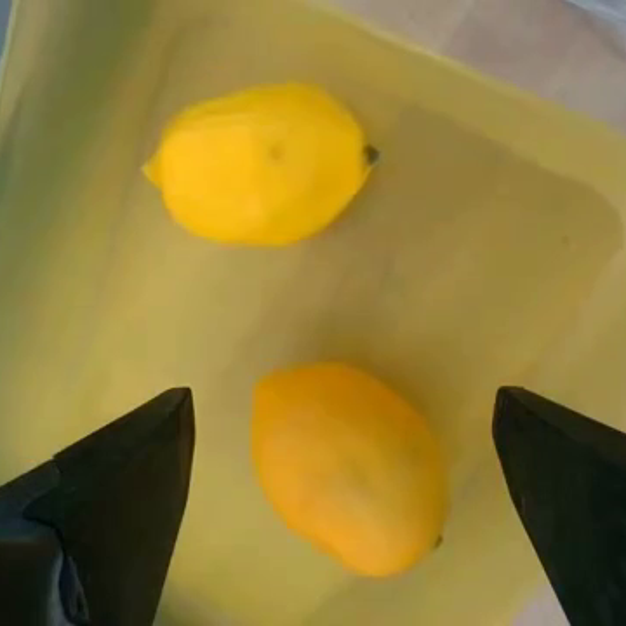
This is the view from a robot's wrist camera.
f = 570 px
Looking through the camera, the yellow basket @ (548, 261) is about 7.3 inches away.
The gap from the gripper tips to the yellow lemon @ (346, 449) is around 2.5 inches.
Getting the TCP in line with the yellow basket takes 2.9 inches right and 0.4 inches up.
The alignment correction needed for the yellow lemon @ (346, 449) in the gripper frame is 0.2 inches right and 1.6 inches down.
